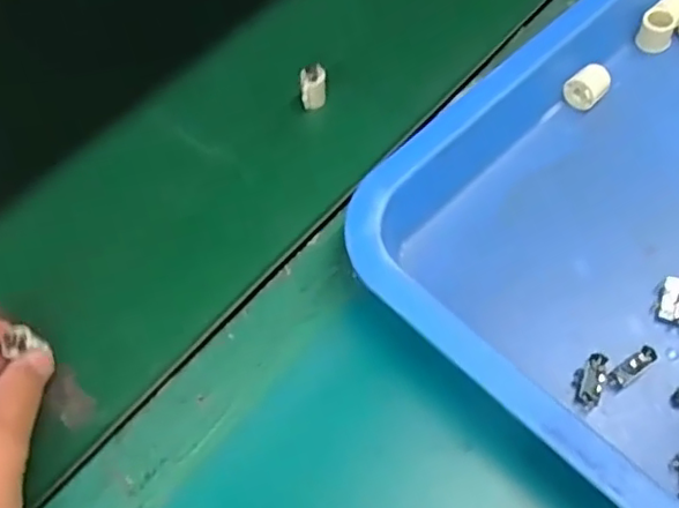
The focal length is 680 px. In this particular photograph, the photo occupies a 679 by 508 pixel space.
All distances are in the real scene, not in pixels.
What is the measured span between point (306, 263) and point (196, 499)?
126 millimetres

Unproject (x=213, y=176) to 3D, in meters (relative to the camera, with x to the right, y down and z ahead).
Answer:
(-0.073, -0.045, 0.397)

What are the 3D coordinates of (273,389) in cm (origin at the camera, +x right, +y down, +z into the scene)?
(-3.2, 6.5, 32.6)

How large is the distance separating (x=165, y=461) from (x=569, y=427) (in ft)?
0.575

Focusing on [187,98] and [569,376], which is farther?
[187,98]

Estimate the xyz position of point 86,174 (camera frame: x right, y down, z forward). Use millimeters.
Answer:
(-145, -45, 391)

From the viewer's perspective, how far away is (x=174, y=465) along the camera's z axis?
12.12 inches

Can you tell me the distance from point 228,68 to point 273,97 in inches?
1.43

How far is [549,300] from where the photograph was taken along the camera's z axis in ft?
1.105

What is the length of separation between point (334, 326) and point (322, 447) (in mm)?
58

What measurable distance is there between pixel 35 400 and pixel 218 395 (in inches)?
3.15

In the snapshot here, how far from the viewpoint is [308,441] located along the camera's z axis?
323 mm

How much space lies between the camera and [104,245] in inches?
14.73

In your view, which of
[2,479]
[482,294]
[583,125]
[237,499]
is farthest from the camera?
[583,125]

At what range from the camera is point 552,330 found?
1.083ft

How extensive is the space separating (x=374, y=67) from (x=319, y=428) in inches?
9.15

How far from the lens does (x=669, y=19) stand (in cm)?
40.8

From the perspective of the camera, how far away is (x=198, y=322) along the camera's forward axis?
0.351 meters

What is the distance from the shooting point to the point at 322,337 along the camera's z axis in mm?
338

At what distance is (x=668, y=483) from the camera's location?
29.2 cm

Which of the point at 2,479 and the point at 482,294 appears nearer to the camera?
the point at 2,479

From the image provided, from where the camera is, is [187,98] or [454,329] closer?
[454,329]

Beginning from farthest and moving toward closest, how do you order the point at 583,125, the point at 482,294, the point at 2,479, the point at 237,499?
1. the point at 583,125
2. the point at 482,294
3. the point at 237,499
4. the point at 2,479
